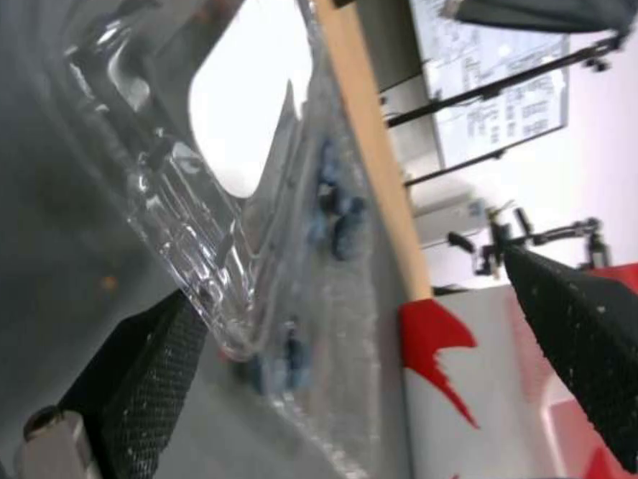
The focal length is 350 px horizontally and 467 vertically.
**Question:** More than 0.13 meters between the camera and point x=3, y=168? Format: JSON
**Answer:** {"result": false}

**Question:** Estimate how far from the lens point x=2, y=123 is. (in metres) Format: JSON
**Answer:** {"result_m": 0.095}

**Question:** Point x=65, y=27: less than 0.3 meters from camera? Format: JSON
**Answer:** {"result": true}

